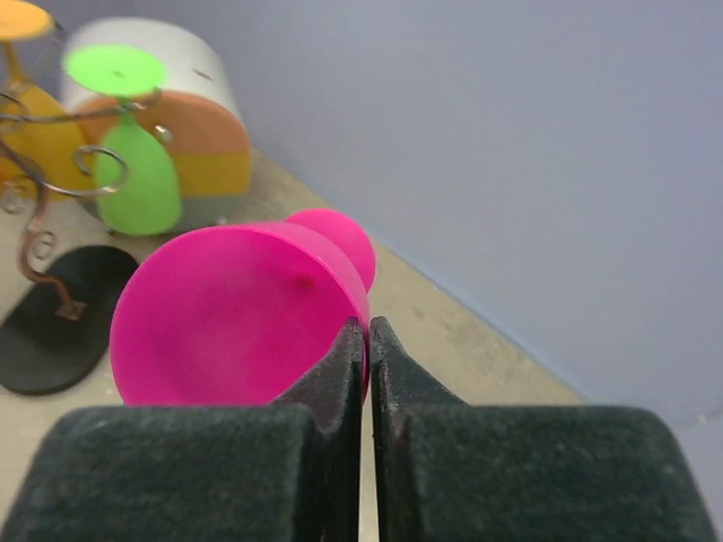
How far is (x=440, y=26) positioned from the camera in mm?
563

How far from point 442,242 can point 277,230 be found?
634 millimetres

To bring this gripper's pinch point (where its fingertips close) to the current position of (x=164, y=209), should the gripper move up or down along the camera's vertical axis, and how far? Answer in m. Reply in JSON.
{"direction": "up", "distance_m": 0.088}

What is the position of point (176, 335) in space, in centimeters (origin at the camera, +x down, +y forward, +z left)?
(2.1, 15.9, 6.9)

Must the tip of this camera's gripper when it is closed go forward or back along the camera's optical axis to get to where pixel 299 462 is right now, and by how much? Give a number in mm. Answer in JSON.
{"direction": "back", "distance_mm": 112}

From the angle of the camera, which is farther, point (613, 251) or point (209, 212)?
point (209, 212)

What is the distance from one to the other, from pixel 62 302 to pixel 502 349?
651 mm

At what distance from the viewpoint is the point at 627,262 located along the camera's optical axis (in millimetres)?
597

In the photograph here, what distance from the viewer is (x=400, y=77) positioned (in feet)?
2.068

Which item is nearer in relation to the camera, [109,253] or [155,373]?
[155,373]

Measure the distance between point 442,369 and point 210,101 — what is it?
0.495 metres

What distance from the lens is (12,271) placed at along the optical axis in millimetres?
588

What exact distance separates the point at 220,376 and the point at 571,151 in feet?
1.765

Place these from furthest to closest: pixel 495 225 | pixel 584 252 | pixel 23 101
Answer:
pixel 495 225 → pixel 584 252 → pixel 23 101

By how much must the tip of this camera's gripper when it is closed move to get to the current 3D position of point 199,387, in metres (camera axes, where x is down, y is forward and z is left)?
(0.025, 0.013, 0.061)

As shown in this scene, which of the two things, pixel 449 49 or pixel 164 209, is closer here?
pixel 164 209

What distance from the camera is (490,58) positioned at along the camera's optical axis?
551 mm

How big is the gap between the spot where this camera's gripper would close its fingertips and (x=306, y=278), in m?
0.037

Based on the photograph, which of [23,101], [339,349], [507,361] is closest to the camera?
[339,349]

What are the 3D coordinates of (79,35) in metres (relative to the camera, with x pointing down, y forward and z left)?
(-0.309, 0.561, 0.371)

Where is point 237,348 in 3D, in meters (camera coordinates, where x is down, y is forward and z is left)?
(0.028, 0.172, 0.051)

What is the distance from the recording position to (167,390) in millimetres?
154

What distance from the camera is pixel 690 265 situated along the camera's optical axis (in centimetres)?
55.5

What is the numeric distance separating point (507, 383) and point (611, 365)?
0.547 feet

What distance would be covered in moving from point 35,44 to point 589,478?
49.7 cm

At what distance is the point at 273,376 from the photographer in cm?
17.4

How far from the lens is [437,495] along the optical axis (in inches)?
1.21
